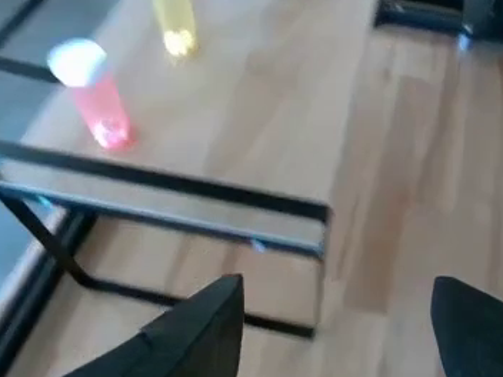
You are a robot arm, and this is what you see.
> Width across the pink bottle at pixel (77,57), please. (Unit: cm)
2.4
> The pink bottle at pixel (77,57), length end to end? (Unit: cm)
6.5
